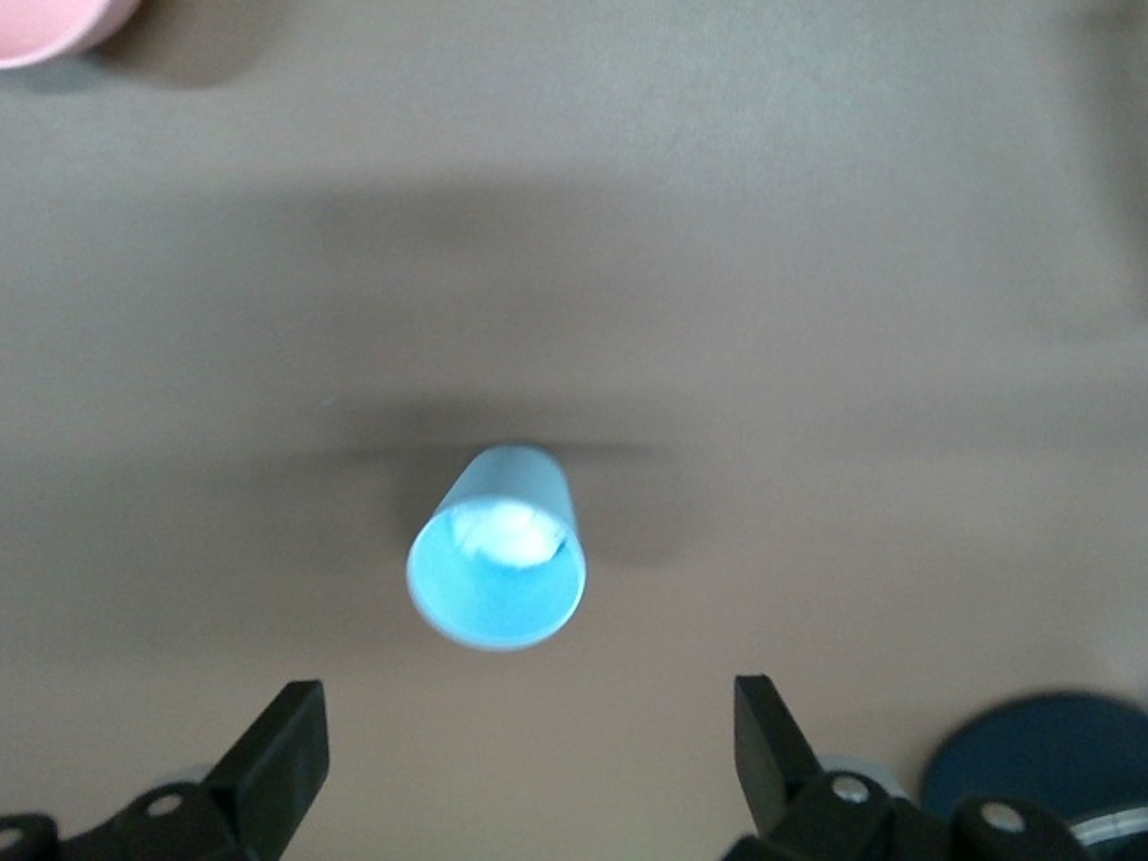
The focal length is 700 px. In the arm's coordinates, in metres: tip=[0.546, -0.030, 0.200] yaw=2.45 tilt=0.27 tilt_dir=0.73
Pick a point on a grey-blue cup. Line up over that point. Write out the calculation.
Grey-blue cup: at (501, 571)
Going straight down, the gripper lands at: (569, 399)
Gap right in the image ≈ -0.035 m
Gap up in the image ≈ -0.082 m
Image right, in the arm's axes = (cos(yaw), sin(yaw)) = (cos(2.45), sin(2.45)) = (-0.770, 0.638)
Image up, in the arm's axes = (-sin(yaw), cos(yaw)) = (-0.638, -0.770)
Move = gap right × image right + gap up × image up = -0.035 × (-0.770, 0.638) + (-0.082) × (-0.638, -0.770) = (0.079, 0.041) m
Goal = tip + move = (0.546, -0.030) + (0.079, 0.041) = (0.625, 0.011) m
Distance to move = √(0.079² + 0.041²) = 0.089 m
Lined up before the move (within 0.02 m)? 0.089 ≥ 0.02, so no
